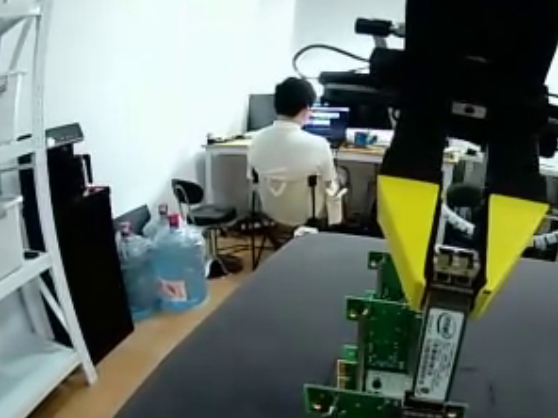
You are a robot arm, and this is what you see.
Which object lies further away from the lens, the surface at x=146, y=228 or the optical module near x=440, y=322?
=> the surface at x=146, y=228
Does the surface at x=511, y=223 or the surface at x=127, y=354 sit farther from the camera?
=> the surface at x=127, y=354
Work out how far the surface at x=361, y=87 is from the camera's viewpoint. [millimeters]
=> 187 millimetres
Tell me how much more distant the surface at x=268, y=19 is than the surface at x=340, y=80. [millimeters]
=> 3083 millimetres
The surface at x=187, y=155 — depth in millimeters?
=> 2870 millimetres
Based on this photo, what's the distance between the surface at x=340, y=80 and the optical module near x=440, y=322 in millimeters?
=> 127 millimetres
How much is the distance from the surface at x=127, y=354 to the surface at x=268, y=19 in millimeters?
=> 2833 millimetres
